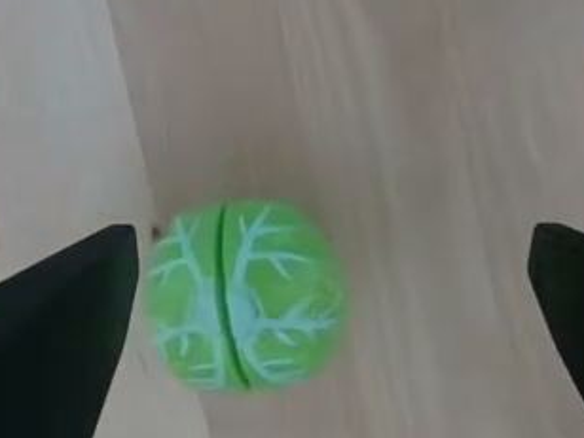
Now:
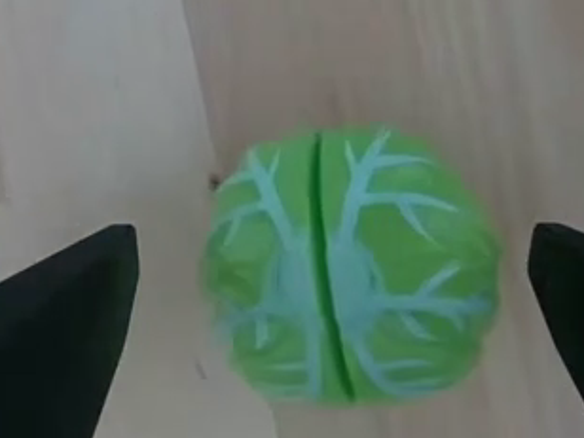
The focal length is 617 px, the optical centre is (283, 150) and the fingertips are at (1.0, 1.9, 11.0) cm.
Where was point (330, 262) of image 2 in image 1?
[228, 298]
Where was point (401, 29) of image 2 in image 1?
[289, 114]
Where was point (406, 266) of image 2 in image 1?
[277, 300]
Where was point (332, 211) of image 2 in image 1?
[229, 264]
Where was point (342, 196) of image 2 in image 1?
[236, 254]
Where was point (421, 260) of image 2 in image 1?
[287, 296]
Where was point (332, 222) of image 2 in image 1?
[229, 271]
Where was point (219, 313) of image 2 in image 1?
[155, 331]
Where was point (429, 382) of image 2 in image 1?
[297, 372]
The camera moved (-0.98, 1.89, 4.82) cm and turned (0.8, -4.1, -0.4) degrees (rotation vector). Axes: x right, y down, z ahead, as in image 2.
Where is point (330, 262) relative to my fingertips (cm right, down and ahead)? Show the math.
Same point in image 1: (228, 298)
Lens distortion: small
Without the rotation = (228, 298) rotated by (-0.8, 4.1, 0.4) degrees = (271, 306)
Parallax in x = 271 − 330 = -59 px
Pixels from centre = 271 − 283 = -12 px
Depth = (focal length × move right − pixels from centre × move ahead) / parallax = (617 × (-0.98) − (-12) × 4.82) / (-59) = (-604.66 − (-57.84)) / (-59) = -546.82 / (-59) = 9.3 cm
Right of the camera = (x − centre x) × depth / focal length = (330 − 283) × 9.3 / 617 = 0.7 cm
Down from the camera = (y − centre y) × depth / focal length = (262 − 150) × 9.3 / 617 = 1.7 cm
From the fingertips = (right, down, depth) − fingertips = (0.7, 1.7, 9.3) − (1.0, 1.9, 11.0) = (-0.3, -0.2, -1.7) cm
Between the fingers? yes
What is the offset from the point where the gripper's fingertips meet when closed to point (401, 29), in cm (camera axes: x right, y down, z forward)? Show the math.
Same point in image 1: (289, 114)
Lens distortion: small
Without the rotation = (289, 114) rotated by (-0.8, 4.1, 0.4) degrees = (333, 123)
Parallax in y = 123 − 29 = 94 px
Pixels from centre = 123 − 150 = -27 px
Depth = (focal length × move down − pixels from centre × move ahead) / parallax = (617 × 1.89 − (-27) × 4.82) / 94 = (1166.13 − (-130.14)) / 94 = 1296.27 / 94 = 13.8 cm
Right of the camera = (x − centre x) × depth / focal length = (401 − 283) × 13.8 / 617 = 2.6 cm
Down from the camera = (y − centre y) × depth / focal length = (29 − 150) × 13.8 / 617 = -2.7 cm
From the fingertips = (right, down, depth) − fingertips = (2.6, -2.7, 13.8) − (1.0, 1.9, 11.0) = (1.6, -4.6, 2.8) cm
Between the fingers? no
